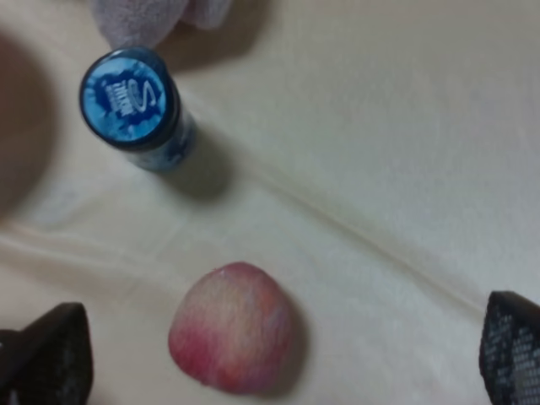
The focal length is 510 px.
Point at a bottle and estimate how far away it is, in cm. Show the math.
Location: (132, 102)
Edges: (95, 133), (176, 91)
Size in pixels = √((176 − 95)² + (133 − 91)²) = 91 px
Actual size ≈ 4.6 cm
Distance = focal length × actual size ÷ size in pixels = 510 × 4.6 ÷ 91 = 25.8 cm
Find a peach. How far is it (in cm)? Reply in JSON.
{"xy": [232, 327], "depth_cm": 26.4}
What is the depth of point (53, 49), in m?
0.339
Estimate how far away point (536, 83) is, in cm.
35.4
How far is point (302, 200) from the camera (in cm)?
33.8
